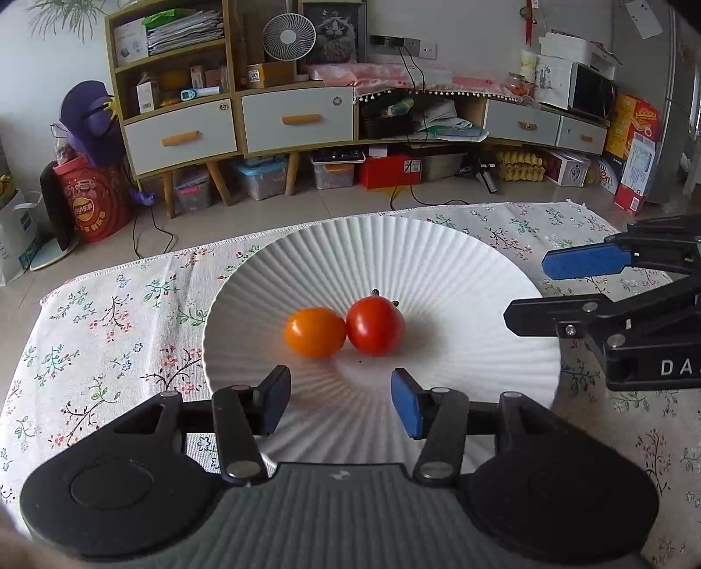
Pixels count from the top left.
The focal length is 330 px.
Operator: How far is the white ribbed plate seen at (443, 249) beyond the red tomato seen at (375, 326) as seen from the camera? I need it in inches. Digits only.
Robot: 2.2
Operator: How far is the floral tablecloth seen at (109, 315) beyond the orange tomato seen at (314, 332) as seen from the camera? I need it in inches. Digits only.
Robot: 2.4
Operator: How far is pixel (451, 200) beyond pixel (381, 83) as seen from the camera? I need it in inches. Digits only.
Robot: 8.2
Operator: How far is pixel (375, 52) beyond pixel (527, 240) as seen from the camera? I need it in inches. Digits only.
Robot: 27.5
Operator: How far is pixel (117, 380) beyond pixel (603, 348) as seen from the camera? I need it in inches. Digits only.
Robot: 4.5
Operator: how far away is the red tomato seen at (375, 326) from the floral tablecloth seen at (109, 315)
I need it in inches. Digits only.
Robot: 9.2
